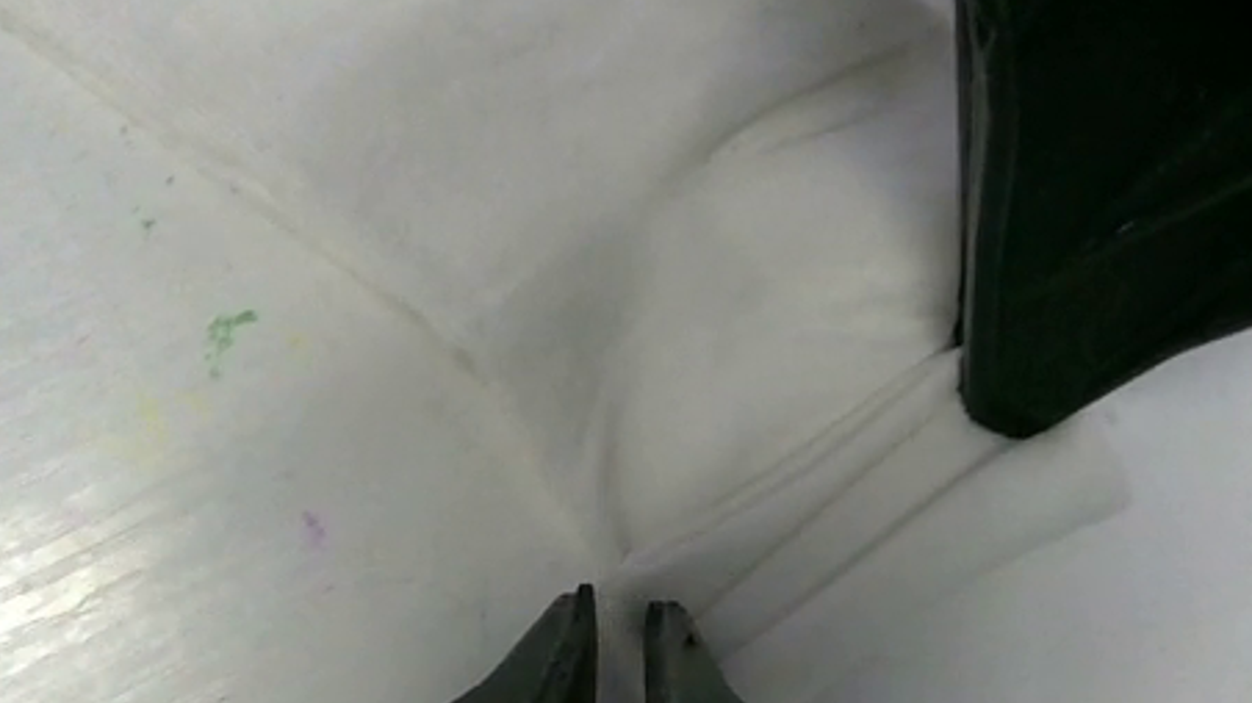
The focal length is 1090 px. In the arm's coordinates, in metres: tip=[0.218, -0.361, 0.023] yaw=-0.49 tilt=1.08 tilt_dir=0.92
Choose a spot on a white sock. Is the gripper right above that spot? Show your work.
White sock: pixel (752, 294)
Spot straight below the gripper: (602, 626)
Gap right in the picture ≈ 0.023 m
Gap up in the picture ≈ 0.053 m
Picture right, in the arm's axes = (cos(yaw), sin(yaw)) = (cos(-0.49), sin(-0.49)) = (0.882, -0.471)
Picture up, in the arm's axes = (-sin(yaw), cos(yaw)) = (0.471, 0.882)
Move = gap right × picture right + gap up × picture up = 0.023 × (0.882, -0.471) + 0.053 × (0.471, 0.882) = (0.045, 0.036) m
Target = tip + move = (0.218, -0.361) + (0.045, 0.036) = (0.263, -0.325) m
Length of the move = √(0.045² + 0.036²) = 0.058 m
Lined up (within 0.02 m)? 0.058 ≥ 0.02, so no
